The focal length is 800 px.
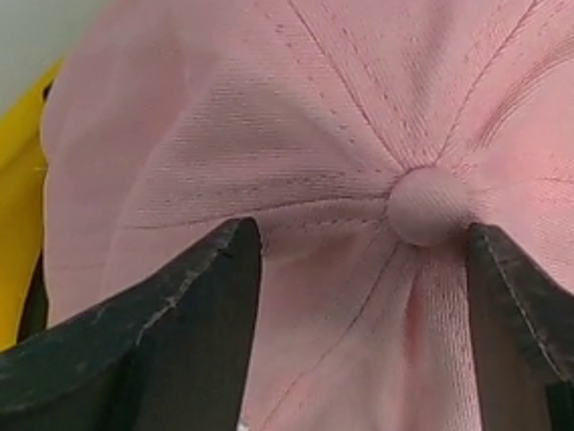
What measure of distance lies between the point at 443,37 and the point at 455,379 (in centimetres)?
7.1

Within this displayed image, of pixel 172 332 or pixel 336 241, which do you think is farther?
pixel 336 241

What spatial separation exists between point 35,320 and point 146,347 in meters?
0.247

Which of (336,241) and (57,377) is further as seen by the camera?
(336,241)

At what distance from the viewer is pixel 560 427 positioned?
2.62 inches

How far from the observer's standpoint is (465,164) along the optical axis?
0.151 meters

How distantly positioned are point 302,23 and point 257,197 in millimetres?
35

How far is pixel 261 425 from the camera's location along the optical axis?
19.6cm

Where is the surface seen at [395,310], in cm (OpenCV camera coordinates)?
(2.3, 2.0, 16.5)

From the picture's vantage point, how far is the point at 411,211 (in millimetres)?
150

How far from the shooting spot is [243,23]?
0.497 feet

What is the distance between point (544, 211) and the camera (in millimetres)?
162

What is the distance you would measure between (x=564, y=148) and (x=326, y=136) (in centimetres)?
5.0

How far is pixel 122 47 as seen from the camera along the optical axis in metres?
0.175

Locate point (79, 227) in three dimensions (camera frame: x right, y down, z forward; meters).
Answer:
(-0.047, 0.002, 0.193)

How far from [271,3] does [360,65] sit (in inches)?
0.83

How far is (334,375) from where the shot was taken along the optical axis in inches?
7.06

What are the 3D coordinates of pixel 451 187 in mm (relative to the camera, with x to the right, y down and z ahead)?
(32, -5, 149)

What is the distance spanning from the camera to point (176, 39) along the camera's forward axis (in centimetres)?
16.1

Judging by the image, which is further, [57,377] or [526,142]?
[526,142]
